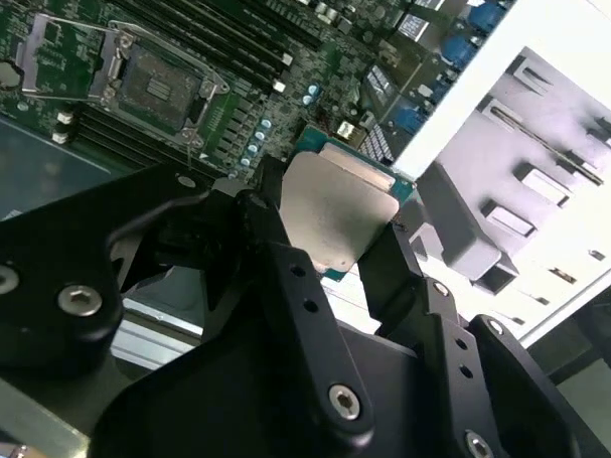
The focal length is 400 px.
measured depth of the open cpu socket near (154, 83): 0.33m
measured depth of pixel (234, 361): 0.07m
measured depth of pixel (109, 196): 0.08m
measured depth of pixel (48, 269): 0.06m
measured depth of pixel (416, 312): 0.11m
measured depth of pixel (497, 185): 0.39m
